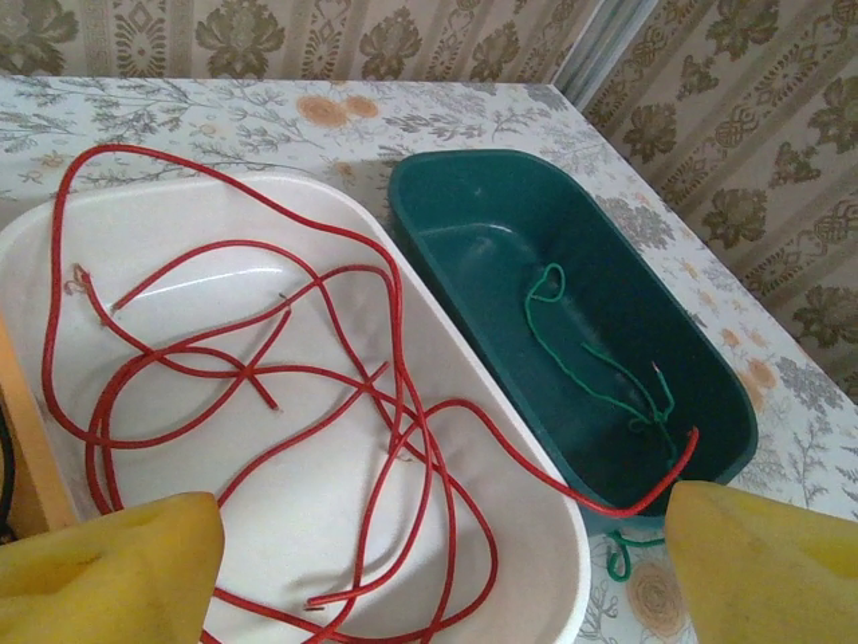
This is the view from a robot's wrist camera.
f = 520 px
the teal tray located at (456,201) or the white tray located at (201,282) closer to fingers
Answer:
white tray
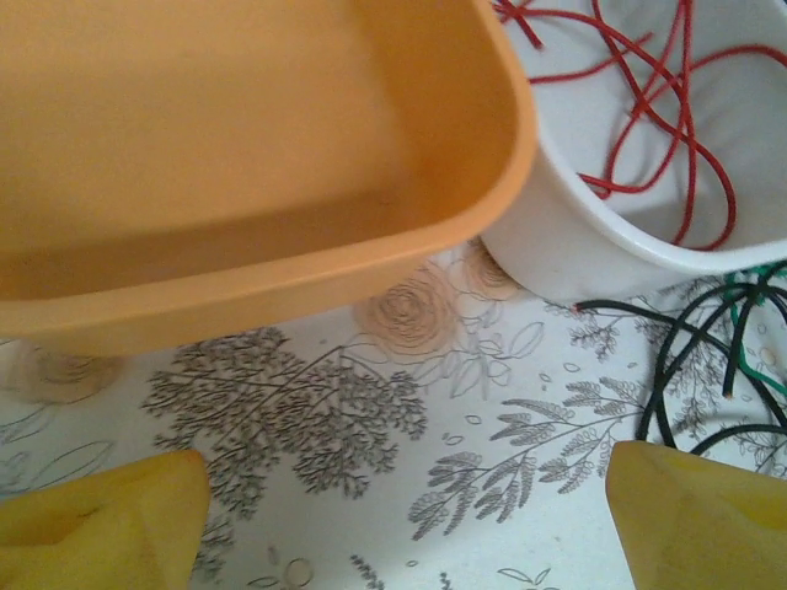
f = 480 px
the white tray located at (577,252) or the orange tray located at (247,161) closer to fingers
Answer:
white tray
